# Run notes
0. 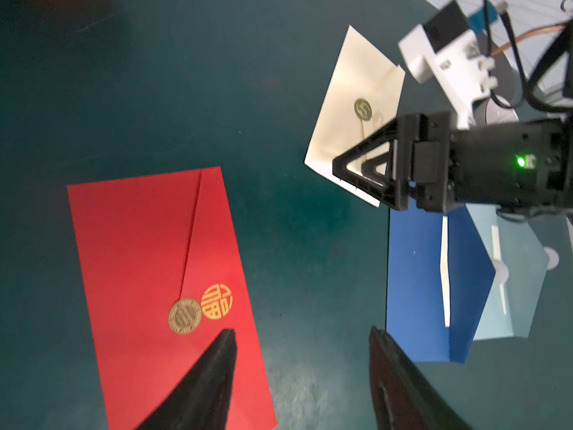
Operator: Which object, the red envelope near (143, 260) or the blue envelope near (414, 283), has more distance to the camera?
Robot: The blue envelope, I'd say.
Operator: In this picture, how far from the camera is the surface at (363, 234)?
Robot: Roughly 28.0 centimeters.
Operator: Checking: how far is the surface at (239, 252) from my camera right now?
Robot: Its depth is about 22.7 centimeters.
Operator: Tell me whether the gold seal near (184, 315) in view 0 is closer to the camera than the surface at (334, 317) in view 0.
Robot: Yes.
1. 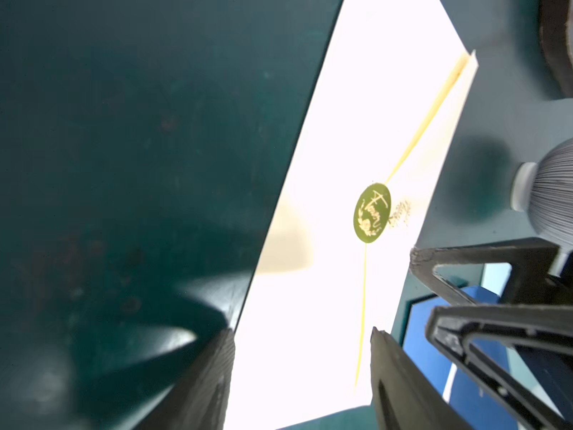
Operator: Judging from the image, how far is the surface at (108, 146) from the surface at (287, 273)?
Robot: Somewhere around 7.3 centimeters.
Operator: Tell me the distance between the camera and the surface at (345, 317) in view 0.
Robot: The surface at (345, 317) in view 0 sits about 25.4 centimeters away.
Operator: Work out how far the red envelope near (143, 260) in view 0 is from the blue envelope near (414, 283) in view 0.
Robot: Close to 29.5 centimeters.
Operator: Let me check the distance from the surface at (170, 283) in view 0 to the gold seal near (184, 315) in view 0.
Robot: About 2.7 centimeters, straight-line.
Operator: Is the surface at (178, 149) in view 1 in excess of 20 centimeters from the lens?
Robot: No.
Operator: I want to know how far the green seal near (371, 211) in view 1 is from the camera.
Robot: The depth is 12.5 centimeters.
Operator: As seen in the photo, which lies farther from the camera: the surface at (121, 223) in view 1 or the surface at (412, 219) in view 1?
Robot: The surface at (412, 219) in view 1 is deeper.
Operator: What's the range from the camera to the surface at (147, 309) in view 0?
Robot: Close to 19.6 centimeters.
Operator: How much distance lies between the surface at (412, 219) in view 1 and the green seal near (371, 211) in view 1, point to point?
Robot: Roughly 4.0 centimeters in a straight line.
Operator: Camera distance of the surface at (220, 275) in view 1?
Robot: Estimated at 9.0 centimeters.
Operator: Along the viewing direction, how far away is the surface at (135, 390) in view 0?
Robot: Maybe 18.6 centimeters.
